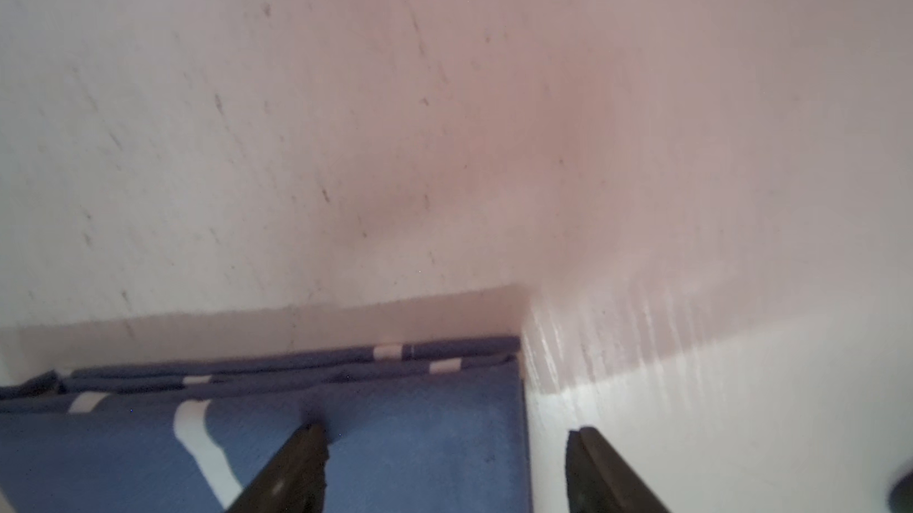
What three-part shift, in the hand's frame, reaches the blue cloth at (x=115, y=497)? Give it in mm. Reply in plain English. Estimate: 100 millimeters to the left, 23 millimeters down and 2 millimeters forward.
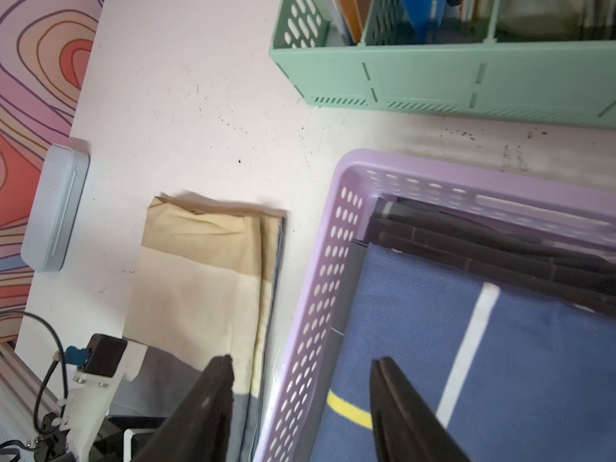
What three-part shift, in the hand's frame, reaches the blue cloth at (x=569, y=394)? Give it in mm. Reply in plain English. Estimate: 132 millimeters to the right, 52 millimeters down and 27 millimeters forward.
